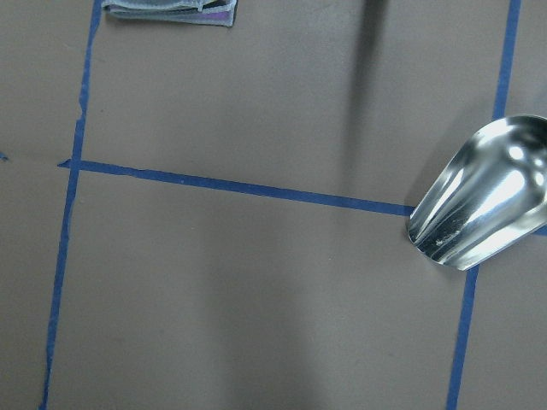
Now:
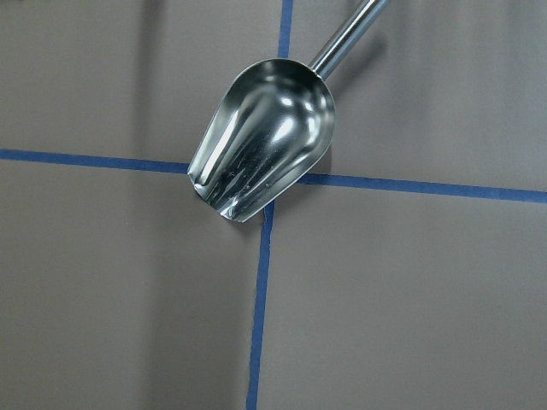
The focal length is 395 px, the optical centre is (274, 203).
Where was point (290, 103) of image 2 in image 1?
[520, 155]
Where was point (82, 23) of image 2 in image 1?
[292, 55]
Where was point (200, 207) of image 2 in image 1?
[405, 248]
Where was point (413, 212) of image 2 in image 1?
out of view
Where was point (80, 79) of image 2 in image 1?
[288, 112]
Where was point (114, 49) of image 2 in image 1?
[325, 84]
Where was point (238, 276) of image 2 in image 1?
[439, 318]
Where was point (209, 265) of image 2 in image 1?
[411, 306]
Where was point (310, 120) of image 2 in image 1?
[538, 174]
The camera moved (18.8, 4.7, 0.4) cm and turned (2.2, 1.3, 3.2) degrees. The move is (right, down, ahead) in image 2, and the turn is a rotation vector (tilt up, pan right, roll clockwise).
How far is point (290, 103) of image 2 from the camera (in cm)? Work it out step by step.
Same point in image 1: (520, 155)
Lens distortion: small
Without the rotation = (520, 155) rotated by (-2.2, -1.3, -3.2) degrees = (504, 158)
Parallax in x = 504 - 290 = 214 px
Pixels from centre = 504 - 274 = 230 px
Depth = (focal length × move right - pixels from centre × move ahead) / parallax = (395 × 18.8 - 230 × 0.4) / 214 = (7426 - 92) / 214 = 7334 / 214 = 34.3 cm
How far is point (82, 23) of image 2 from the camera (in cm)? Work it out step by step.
Same point in image 1: (292, 55)
Lens distortion: small
Without the rotation = (292, 55) rotated by (-2.2, -1.3, -3.2) degrees = (275, 72)
Parallax in x = 275 - 82 = 193 px
Pixels from centre = 275 - 274 = 1 px
Depth = (focal length × move right - pixels from centre × move ahead) / parallax = (395 × 18.8 - 1 × 0.4) / 193 = (7426 - 0.4) / 193 = 7425.6 / 193 = 38.5 cm
